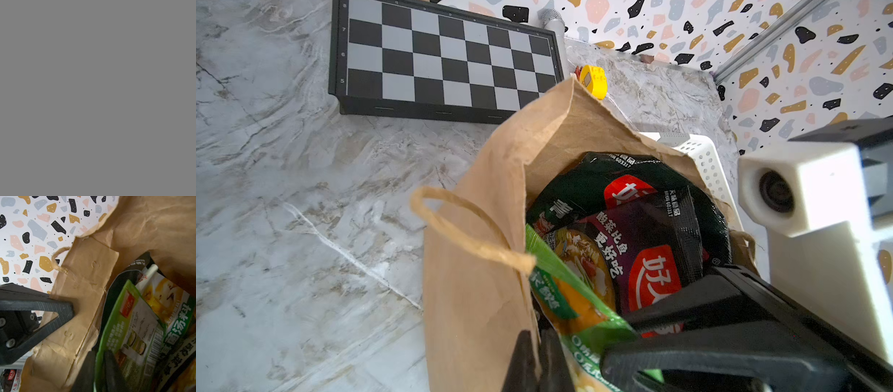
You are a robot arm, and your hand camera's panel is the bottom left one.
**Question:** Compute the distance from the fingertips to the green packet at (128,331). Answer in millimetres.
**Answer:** 35 mm.

